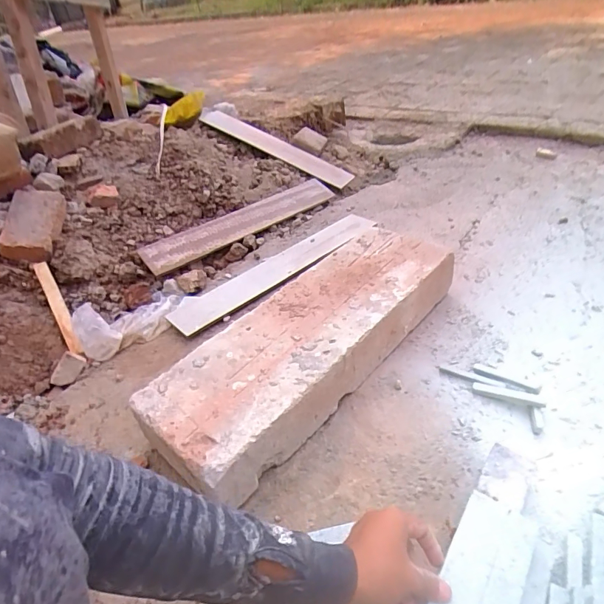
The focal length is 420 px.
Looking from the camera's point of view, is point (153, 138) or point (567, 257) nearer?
point (567, 257)

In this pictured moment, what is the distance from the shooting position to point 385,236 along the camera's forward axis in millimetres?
865

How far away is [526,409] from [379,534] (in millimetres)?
343

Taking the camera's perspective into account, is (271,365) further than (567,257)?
No

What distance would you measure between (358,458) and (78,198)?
98.7 cm

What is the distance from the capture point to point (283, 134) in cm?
165.3

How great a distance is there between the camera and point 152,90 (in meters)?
1.751

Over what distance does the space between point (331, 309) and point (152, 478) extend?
427 millimetres

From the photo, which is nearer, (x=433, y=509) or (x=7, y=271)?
(x=433, y=509)

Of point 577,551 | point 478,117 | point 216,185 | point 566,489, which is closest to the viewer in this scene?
point 577,551

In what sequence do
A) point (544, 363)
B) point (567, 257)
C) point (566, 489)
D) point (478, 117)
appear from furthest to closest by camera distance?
point (478, 117) > point (567, 257) > point (544, 363) > point (566, 489)

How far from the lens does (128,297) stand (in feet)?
3.091

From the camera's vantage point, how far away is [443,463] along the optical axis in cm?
56.3

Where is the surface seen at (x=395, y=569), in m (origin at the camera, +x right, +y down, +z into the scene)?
(0.082, 0.235, 0.367)

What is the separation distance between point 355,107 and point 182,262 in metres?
1.453

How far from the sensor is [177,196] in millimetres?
1174

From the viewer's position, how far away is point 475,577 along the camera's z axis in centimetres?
41.0

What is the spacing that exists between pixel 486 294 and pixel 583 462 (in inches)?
15.13

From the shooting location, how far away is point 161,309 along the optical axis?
0.909 metres

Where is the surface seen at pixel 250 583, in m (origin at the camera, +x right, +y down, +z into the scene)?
(-0.039, 0.214, 0.317)

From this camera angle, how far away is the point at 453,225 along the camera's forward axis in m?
1.101

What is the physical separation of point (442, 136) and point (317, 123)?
504 mm

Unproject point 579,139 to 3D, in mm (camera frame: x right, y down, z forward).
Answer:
(961, -564, 1446)
